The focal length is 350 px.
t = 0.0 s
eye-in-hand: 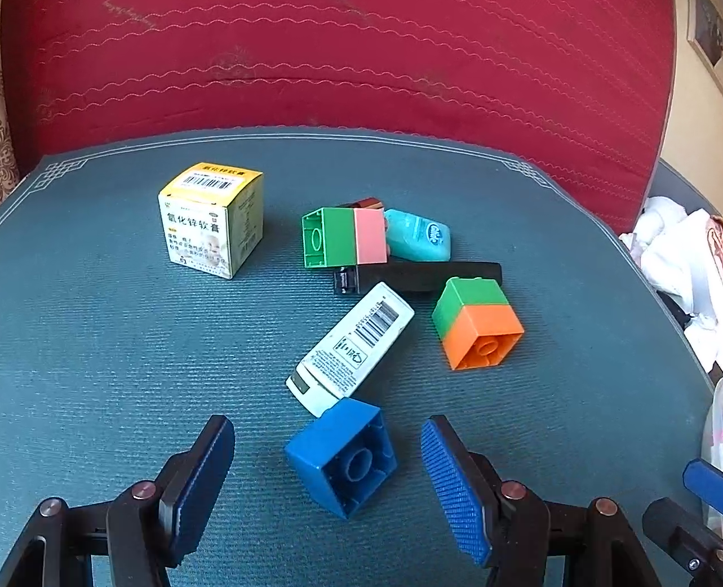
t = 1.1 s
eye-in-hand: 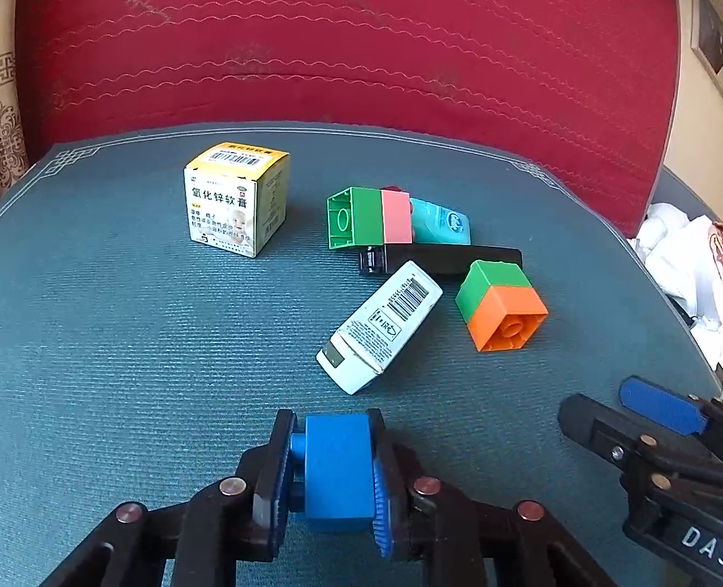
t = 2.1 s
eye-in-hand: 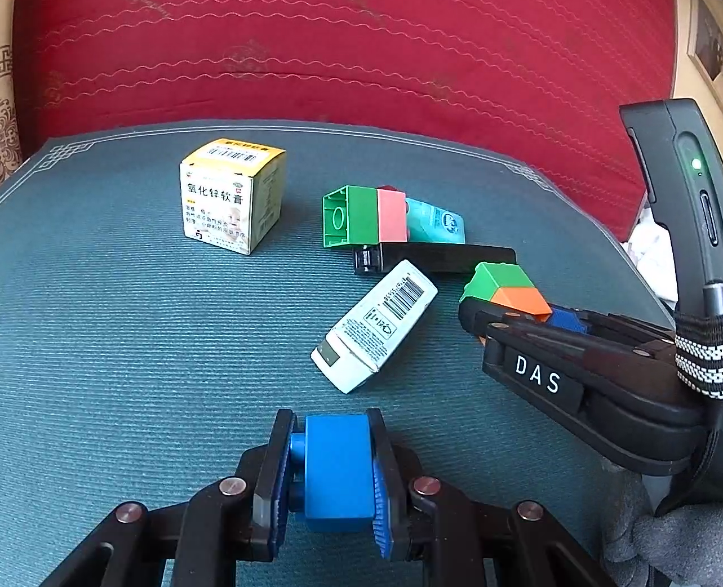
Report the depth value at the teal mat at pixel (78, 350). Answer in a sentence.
The teal mat at pixel (78, 350) lies at roughly 11.9 cm from the camera.
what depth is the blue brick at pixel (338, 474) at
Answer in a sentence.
The camera depth at the blue brick at pixel (338, 474) is 8.2 cm.
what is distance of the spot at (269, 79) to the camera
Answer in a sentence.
The camera is separated from the spot at (269, 79) by 42.5 cm.
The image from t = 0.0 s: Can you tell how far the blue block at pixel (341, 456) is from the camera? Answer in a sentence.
The camera's distance to the blue block at pixel (341, 456) comes out to 10.1 cm.
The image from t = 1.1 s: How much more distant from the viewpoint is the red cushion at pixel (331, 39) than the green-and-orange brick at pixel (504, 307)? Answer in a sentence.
From the viewpoint, the red cushion at pixel (331, 39) is farther than the green-and-orange brick at pixel (504, 307) by approximately 25.8 cm.
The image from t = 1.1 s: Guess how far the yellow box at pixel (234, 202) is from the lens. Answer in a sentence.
Seen from the camera, the yellow box at pixel (234, 202) lies at a depth of 16.6 cm.
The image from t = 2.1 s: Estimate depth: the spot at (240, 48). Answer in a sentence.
In camera coordinates, the spot at (240, 48) has a depth of 38.2 cm.
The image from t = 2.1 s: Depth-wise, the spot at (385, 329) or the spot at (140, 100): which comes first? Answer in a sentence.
Of the spot at (385, 329) and the spot at (140, 100), the shallower in depth is the spot at (385, 329).
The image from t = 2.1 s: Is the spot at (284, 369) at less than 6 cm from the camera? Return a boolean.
false
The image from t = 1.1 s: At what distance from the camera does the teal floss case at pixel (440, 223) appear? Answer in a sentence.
The teal floss case at pixel (440, 223) appears at a camera distance of 22.6 cm.
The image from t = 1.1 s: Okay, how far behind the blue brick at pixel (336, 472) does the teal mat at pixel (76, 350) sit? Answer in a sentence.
From the camera, the teal mat at pixel (76, 350) is more distant than the blue brick at pixel (336, 472) by 3.9 cm.
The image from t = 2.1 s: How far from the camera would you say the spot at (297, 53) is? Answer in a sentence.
The spot at (297, 53) appears at a camera distance of 41.3 cm.
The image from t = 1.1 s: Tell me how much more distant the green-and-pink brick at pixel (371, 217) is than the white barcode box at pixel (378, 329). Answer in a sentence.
Taking the white barcode box at pixel (378, 329) as the reference, the green-and-pink brick at pixel (371, 217) is farther away by 4.5 cm.
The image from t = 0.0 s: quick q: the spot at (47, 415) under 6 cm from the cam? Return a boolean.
false
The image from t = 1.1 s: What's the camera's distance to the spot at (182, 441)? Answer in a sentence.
The camera is separated from the spot at (182, 441) by 10.9 cm.
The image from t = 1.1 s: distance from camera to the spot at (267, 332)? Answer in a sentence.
Relative to the camera, the spot at (267, 332) sits at a depth of 15.6 cm.
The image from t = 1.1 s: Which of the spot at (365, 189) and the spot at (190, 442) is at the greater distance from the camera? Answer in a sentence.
Checking the spot at (365, 189) against the spot at (190, 442), the farther from the camera turns out to be the spot at (365, 189).
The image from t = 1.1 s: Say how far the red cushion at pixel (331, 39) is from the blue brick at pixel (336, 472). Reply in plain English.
Straight-line distance, the red cushion at pixel (331, 39) to the blue brick at pixel (336, 472): 54.2 cm.
